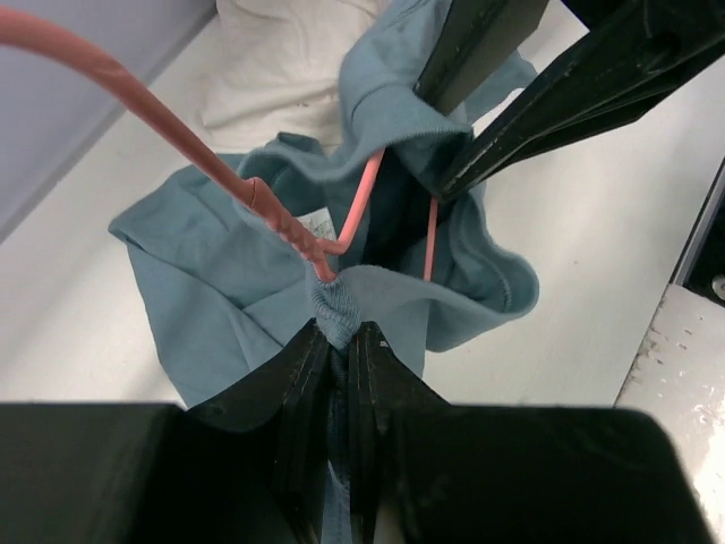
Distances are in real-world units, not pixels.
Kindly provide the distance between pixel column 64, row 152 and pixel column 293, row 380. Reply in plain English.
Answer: ~0.65 meters
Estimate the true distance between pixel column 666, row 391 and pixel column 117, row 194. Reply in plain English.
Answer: roughly 0.66 meters
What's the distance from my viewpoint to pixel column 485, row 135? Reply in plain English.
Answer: Its depth is about 0.14 meters.
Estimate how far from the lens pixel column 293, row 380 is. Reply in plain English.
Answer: 0.09 meters, roughly.
